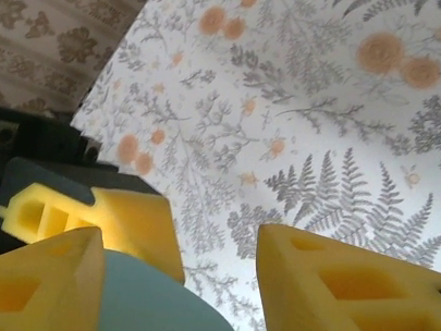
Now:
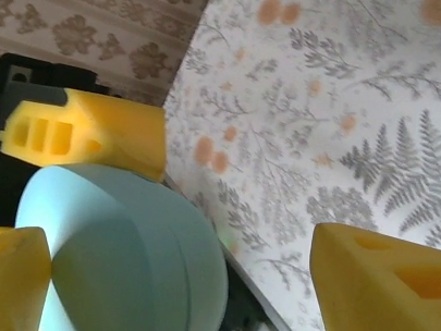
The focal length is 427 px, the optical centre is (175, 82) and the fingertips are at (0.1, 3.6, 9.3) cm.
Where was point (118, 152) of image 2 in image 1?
[146, 258]
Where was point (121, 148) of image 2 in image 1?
[149, 254]
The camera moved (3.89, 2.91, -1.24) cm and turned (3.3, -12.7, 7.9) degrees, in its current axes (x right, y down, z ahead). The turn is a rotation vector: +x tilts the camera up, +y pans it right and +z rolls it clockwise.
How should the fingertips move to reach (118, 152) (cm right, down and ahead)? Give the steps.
Match in image 1: (146, 258)
Lens distortion: small
Corrected for the turn = (146, 258) rotated by (-3.3, 12.7, -7.9) degrees = (269, 286)
Parallax in x = 269 - 118 = 151 px
Pixels from centre = 269 - 175 = 94 px
Depth = (focal length × move right - pixels from centre × move ahead) / parallax = (427 × 3.89 - 94 × (-1.24)) / 151 = (1661.03 - (-116.56)) / 151 = 1777.59 / 151 = 11.8 cm
Right of the camera = (x - centre x) × depth / focal length = (118 - 175) × 11.8 / 427 = -1.6 cm
Down from the camera = (y - centre y) × depth / focal length = (152 - 82) × 11.8 / 427 = 1.9 cm
From the fingertips = (right, down, depth) - fingertips = (-1.6, 1.9, 11.8) - (0.1, 3.6, 9.3) = (-1.7, -1.7, 2.5) cm
Would the fingertips close on that exact spot? no
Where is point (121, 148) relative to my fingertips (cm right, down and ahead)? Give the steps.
Match in image 1: (149, 254)
Lens distortion: small
Corrected for the turn = (149, 254) rotated by (-3.3, 12.7, -7.9) degrees = (271, 282)
Parallax in x = 271 - 121 = 150 px
Pixels from centre = 271 - 175 = 96 px
Depth = (focal length × move right - pixels from centre × move ahead) / parallax = (427 × 3.89 - 96 × (-1.24)) / 150 = (1661.03 - (-119.04)) / 150 = 1780.07 / 150 = 11.9 cm
Right of the camera = (x - centre x) × depth / focal length = (121 - 175) × 11.9 / 427 = -1.5 cm
Down from the camera = (y - centre y) × depth / focal length = (148 - 82) × 11.9 / 427 = 1.8 cm
From the fingertips = (right, down, depth) - fingertips = (-1.5, 1.8, 11.9) - (0.1, 3.6, 9.3) = (-1.6, -1.8, 2.6) cm
Would the fingertips close on that exact spot? no
